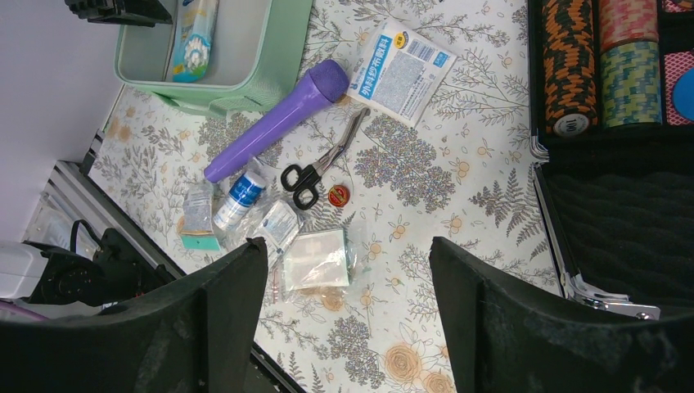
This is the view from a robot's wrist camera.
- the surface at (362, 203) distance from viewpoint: 41.8 centimetres.
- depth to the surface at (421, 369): 37.7 centimetres.
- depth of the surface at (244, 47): 49.9 centimetres.
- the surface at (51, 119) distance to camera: 62.2 centimetres.
